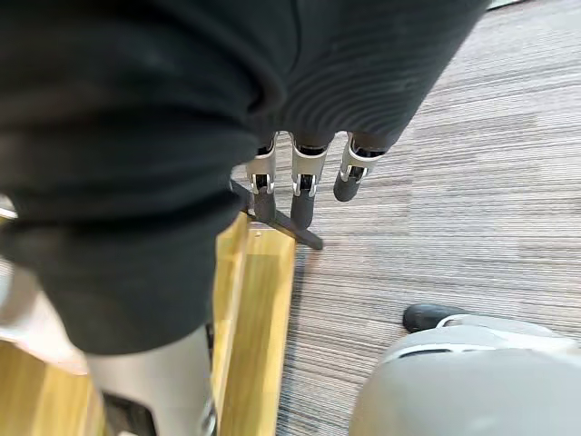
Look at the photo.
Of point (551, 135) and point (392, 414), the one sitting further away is point (551, 135).
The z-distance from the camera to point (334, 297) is five hundred ninety-one millimetres.
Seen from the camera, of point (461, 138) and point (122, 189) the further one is point (461, 138).
